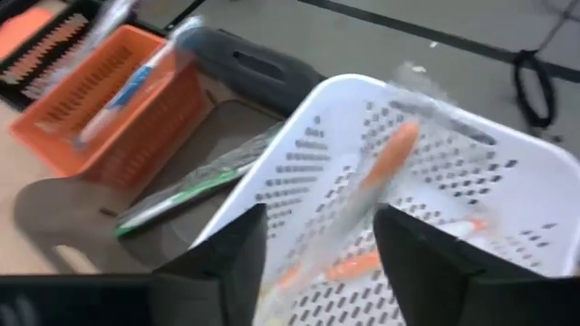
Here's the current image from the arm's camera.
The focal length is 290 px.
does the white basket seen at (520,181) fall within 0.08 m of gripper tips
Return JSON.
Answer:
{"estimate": false}
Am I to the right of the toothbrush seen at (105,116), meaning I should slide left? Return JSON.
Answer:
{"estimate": true}
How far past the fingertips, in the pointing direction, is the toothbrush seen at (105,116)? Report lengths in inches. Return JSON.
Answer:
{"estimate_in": 7}
